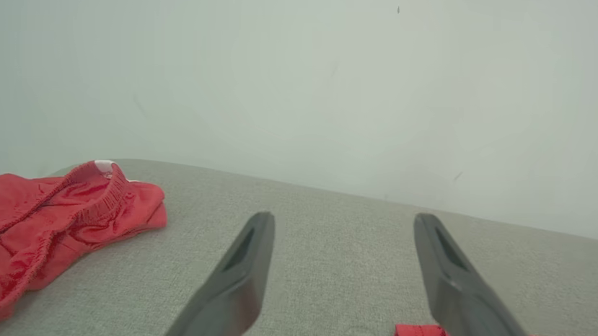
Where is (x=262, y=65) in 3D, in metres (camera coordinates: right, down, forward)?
(-0.056, -0.166, 0.605)

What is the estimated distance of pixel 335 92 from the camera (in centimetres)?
60.6

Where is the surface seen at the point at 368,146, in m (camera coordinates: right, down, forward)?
(0.127, -0.039, 0.627)

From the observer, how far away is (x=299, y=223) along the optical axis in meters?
0.367

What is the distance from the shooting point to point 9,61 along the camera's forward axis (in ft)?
2.117

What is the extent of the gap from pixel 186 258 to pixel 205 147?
388mm

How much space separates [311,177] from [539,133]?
41.6cm

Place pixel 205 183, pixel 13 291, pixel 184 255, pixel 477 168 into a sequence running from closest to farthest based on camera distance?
pixel 13 291 → pixel 184 255 → pixel 205 183 → pixel 477 168

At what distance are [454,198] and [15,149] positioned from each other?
0.836 metres

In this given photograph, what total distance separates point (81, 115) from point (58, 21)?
14.9cm

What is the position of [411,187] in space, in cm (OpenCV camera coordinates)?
(21.4, 3.7, 64.2)

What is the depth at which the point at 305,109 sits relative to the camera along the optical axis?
61.9 centimetres

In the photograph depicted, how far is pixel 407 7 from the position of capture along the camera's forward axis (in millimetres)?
556

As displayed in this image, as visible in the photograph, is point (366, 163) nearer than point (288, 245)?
No

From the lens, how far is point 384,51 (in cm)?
57.8

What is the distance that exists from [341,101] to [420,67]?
0.457ft

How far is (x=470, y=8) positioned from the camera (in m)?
0.545

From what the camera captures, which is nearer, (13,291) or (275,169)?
(13,291)

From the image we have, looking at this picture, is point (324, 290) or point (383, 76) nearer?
point (324, 290)

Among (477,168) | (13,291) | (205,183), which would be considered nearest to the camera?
(13,291)

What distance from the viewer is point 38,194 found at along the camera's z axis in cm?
31.9

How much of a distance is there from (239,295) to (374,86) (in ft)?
1.838

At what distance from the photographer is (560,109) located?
57.2 centimetres
